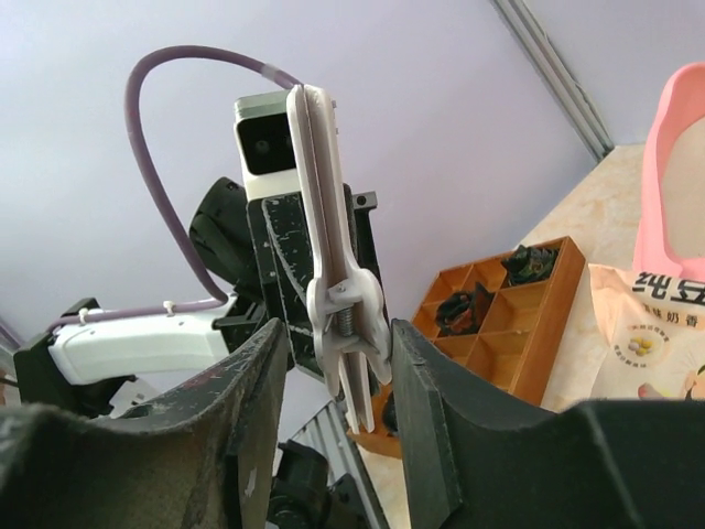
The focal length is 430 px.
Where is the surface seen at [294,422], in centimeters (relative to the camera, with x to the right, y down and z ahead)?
(-11.2, 30.0, 83.7)

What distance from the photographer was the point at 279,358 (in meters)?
0.125

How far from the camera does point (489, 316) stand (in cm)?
60.3

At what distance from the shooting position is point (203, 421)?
0.216 ft

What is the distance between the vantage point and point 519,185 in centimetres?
83.6

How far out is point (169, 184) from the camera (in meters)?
0.686

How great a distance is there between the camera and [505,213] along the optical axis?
84.0 centimetres

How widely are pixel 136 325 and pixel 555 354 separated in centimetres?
47.3

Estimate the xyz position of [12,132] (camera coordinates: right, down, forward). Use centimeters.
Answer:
(-50.2, -20.0, 63.1)

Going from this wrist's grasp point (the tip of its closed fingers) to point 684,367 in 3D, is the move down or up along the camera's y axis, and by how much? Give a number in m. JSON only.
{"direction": "down", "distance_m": 0.048}

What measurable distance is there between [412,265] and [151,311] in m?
0.511

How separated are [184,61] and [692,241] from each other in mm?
731

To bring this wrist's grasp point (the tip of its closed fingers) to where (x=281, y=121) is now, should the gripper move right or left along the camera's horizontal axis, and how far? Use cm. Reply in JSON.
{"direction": "left", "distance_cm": 3.6}

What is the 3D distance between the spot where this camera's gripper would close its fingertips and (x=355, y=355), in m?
0.027

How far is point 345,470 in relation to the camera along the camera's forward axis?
653 mm

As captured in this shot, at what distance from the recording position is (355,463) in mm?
647

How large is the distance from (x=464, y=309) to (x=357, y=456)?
0.279 meters

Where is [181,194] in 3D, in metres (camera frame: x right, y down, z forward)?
(-0.276, -0.118, 0.693)

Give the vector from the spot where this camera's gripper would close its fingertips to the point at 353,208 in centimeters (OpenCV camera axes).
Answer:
(0.4, -5.4, 9.6)

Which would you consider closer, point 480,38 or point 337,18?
point 337,18

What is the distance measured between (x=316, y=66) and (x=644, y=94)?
0.539 m

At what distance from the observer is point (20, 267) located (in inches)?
26.21

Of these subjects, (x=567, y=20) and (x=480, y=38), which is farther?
(x=480, y=38)

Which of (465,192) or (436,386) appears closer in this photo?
(436,386)

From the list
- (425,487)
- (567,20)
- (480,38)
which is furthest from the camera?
(480,38)

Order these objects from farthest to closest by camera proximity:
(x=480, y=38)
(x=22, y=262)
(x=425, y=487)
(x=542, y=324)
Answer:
(x=480, y=38)
(x=22, y=262)
(x=542, y=324)
(x=425, y=487)

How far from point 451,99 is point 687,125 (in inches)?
14.48
